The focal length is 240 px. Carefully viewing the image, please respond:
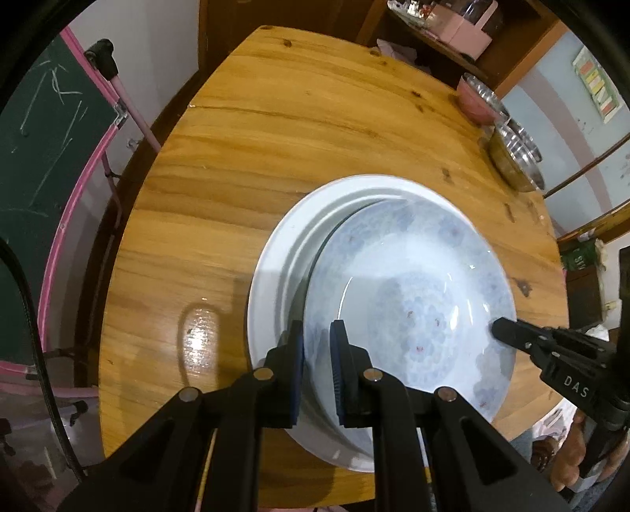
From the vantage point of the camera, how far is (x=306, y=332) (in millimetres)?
125

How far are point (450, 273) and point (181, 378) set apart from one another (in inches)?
8.22

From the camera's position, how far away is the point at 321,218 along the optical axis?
15.5 centimetres

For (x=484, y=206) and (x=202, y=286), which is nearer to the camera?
(x=202, y=286)

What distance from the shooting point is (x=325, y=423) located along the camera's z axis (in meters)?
0.115

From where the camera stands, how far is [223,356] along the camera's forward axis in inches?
5.27

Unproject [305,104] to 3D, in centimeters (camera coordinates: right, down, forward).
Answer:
(-0.8, -17.3, 21.4)

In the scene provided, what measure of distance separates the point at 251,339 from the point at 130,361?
0.090 meters

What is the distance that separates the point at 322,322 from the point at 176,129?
209 mm

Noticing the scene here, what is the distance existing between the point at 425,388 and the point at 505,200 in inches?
12.09

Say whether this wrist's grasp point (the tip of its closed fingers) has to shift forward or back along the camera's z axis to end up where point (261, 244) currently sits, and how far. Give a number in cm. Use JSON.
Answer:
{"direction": "forward", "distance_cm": 2.9}

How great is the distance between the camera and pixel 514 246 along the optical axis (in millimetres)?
242

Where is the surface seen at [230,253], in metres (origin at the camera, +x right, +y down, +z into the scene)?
(-0.055, -0.009, 0.153)

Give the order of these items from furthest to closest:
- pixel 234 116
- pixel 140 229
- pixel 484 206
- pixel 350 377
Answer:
pixel 484 206 > pixel 234 116 > pixel 140 229 > pixel 350 377

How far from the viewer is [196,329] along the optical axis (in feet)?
0.441

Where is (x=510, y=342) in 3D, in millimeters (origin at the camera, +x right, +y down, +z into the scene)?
(153, 58, 135)

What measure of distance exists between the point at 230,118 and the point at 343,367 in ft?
0.731

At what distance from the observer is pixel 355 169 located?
0.656ft

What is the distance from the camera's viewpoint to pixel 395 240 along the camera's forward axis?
166 mm

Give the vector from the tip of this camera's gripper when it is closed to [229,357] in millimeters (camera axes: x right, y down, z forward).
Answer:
(-51, 20, 4)

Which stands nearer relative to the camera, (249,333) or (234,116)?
(249,333)

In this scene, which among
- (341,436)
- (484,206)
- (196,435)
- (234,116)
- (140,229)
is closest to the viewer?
(196,435)

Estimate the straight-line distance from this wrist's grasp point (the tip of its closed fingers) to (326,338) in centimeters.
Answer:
1.0

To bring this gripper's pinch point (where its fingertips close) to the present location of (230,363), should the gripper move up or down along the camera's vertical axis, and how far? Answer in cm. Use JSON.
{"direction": "down", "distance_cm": 2.4}

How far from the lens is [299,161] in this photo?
0.616 feet

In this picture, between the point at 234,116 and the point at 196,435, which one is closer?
the point at 196,435

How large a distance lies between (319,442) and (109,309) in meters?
0.160
